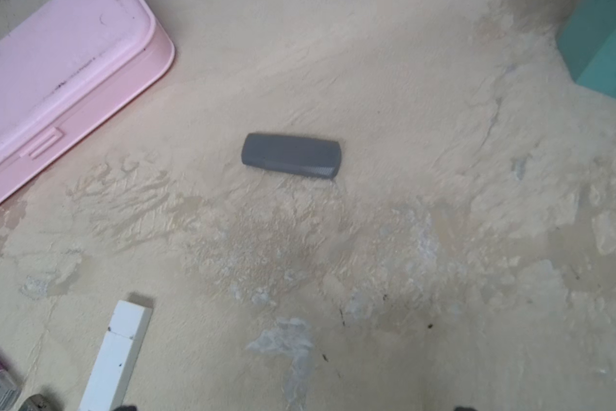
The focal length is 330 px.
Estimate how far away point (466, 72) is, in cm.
17.4
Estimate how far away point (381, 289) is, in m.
0.15
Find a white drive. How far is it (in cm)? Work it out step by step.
Location: (117, 360)
Edges: (97, 356), (133, 369)
Size in pixels = sqrt((133 - 97)^2 + (369 - 356)^2) = 38 px
Real size: about 2.0 cm
Distance from the camera = focal length * real size / size in pixels = 330 * 2.0 / 38 = 17.4 cm
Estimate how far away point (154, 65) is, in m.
0.21
